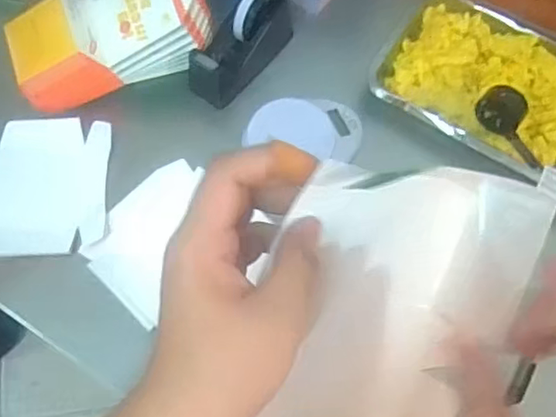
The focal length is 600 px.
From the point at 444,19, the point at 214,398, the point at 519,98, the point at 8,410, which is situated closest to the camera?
the point at 214,398

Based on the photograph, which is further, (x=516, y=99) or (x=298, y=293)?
(x=516, y=99)

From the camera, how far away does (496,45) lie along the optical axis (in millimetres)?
794

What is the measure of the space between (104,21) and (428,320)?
1.799ft

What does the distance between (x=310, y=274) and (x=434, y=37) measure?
0.59m

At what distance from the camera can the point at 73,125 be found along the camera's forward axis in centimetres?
74.7

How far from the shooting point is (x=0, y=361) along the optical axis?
146.8 cm

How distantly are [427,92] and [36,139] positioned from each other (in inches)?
19.84

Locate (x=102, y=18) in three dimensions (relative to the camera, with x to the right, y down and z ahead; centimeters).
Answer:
(-21.9, -23.7, 72.8)

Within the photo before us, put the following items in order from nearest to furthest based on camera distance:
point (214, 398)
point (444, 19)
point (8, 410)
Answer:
1. point (214, 398)
2. point (444, 19)
3. point (8, 410)

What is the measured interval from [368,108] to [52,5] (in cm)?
41.2

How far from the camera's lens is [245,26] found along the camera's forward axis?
737 mm

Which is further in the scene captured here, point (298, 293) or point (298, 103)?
point (298, 103)

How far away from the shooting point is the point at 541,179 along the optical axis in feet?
2.35

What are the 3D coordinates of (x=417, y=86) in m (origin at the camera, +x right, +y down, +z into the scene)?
(0.180, -0.157, 0.771)

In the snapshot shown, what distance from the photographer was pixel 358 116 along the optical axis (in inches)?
30.03

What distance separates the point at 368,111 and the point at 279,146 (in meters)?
0.50

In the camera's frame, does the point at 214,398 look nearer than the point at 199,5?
Yes

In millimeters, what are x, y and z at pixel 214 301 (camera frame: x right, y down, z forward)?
(-29, 43, 277)

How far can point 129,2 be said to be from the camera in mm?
721

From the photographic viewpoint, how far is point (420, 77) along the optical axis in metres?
0.77

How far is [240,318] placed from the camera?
28.0 centimetres

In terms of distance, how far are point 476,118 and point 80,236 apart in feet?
1.66
